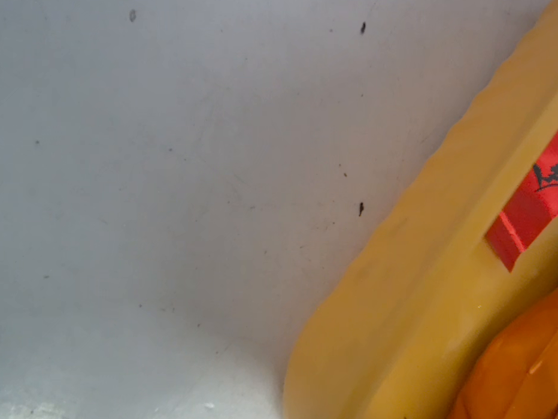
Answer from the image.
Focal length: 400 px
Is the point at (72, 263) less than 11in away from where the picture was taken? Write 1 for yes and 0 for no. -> 1
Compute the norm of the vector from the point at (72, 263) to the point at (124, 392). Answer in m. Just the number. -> 0.040
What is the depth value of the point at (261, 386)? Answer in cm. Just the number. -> 13.5
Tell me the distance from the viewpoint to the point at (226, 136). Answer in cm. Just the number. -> 12.7
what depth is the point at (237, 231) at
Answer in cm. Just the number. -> 13.0
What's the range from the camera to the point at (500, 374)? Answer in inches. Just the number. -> 5.2
